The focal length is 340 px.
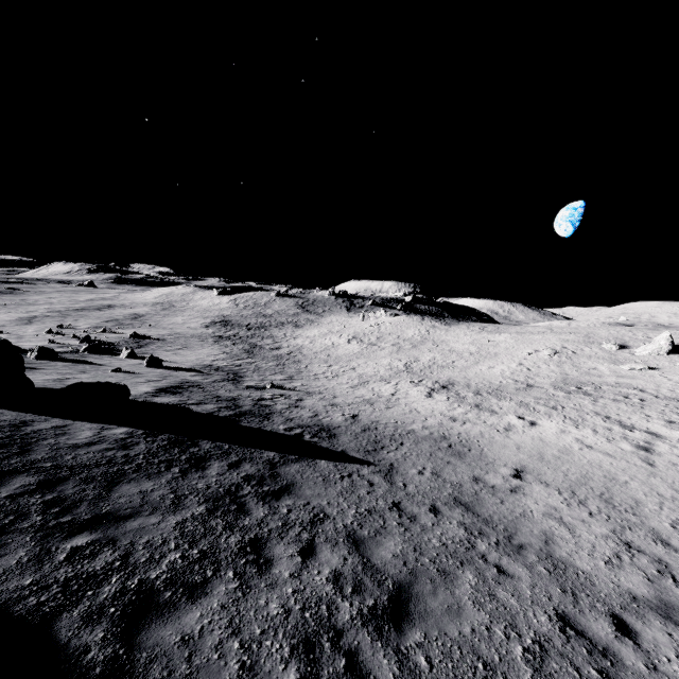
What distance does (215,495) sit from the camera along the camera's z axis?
26.9ft

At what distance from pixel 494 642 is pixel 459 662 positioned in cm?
85

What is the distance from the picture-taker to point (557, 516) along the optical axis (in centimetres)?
975

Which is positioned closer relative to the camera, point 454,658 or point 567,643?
point 454,658

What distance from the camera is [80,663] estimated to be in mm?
4035

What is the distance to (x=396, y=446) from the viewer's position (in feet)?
46.7

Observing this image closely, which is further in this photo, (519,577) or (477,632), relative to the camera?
(519,577)

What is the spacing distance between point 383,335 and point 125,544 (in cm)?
5649

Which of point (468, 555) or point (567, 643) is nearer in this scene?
point (567, 643)

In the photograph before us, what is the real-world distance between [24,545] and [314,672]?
5.09m

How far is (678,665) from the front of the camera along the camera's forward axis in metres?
5.42

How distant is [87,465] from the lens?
8562 mm

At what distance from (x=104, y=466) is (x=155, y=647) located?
5.65 m

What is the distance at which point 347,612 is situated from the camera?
17.9ft

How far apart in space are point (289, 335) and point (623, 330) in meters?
52.9

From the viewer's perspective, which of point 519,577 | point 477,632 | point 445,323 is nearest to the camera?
point 477,632

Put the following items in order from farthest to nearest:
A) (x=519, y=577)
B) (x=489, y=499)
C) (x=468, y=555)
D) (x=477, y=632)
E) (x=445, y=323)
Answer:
(x=445, y=323)
(x=489, y=499)
(x=468, y=555)
(x=519, y=577)
(x=477, y=632)

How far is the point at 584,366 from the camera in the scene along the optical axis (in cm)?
3300

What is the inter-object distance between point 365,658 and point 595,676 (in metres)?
3.53

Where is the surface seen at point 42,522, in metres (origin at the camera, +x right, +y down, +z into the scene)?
(-5.44, 3.35, 6.22)

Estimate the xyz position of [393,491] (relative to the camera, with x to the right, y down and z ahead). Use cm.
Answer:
(159, 452, 1008)

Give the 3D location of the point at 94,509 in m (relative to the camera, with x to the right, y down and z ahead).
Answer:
(-4.95, 3.45, 6.88)

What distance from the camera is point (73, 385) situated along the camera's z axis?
13.8 m
